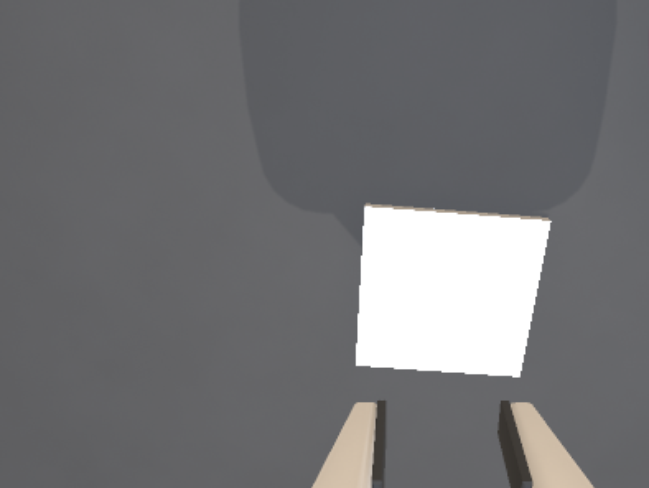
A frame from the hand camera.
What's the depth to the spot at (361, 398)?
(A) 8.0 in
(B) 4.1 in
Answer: (A) 8.0 in
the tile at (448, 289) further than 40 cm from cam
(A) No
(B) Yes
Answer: (A) No
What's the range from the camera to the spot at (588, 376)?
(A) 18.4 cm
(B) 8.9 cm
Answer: (A) 18.4 cm
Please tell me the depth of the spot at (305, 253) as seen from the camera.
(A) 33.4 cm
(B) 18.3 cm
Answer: (B) 18.3 cm
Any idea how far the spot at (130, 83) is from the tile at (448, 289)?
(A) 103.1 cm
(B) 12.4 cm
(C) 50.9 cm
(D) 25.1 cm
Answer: (B) 12.4 cm
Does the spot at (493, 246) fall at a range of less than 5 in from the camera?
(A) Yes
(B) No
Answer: (B) No
